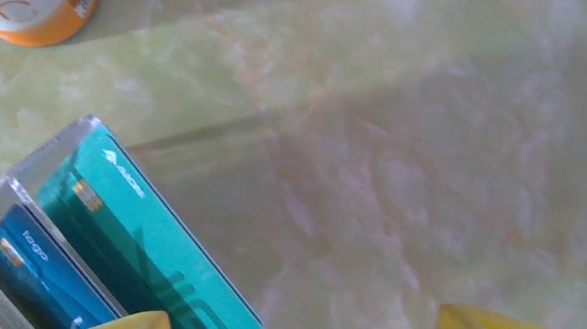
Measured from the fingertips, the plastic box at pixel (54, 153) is 10.1 cm away.
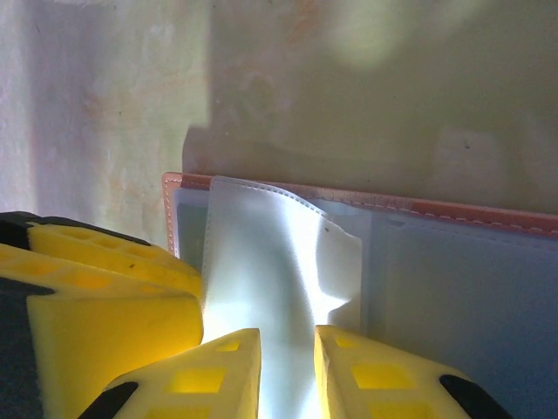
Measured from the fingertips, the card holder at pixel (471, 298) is 4.8 cm away.
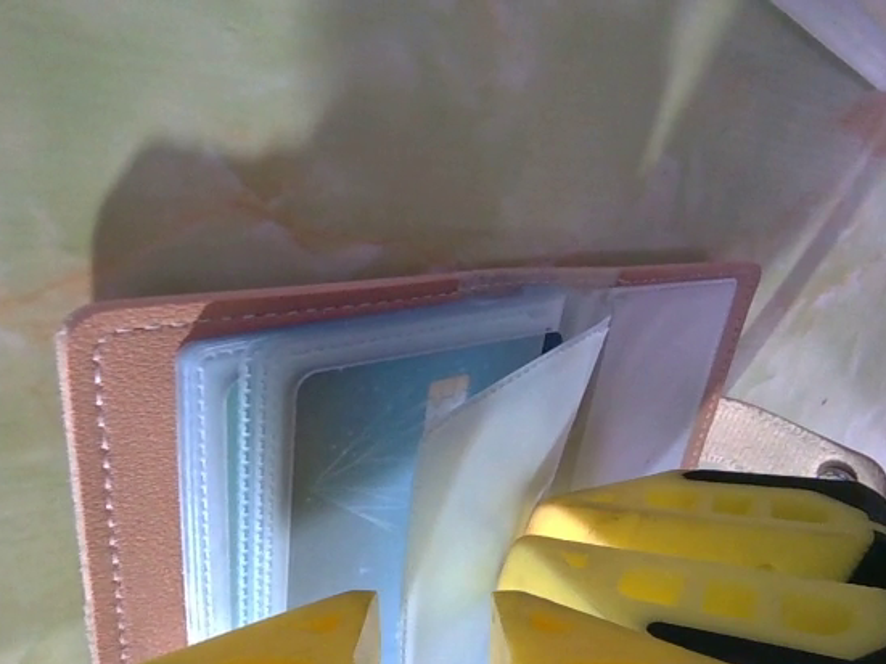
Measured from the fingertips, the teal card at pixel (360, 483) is 1.9 cm away.
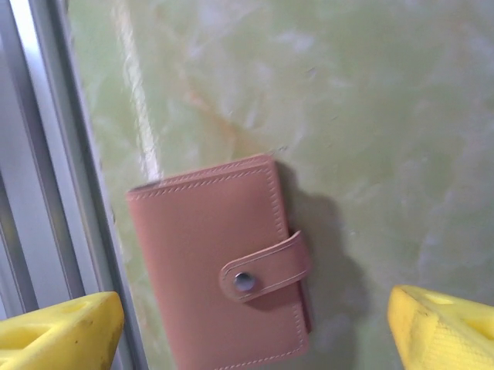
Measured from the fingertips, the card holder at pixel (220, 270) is 5.9 cm away.
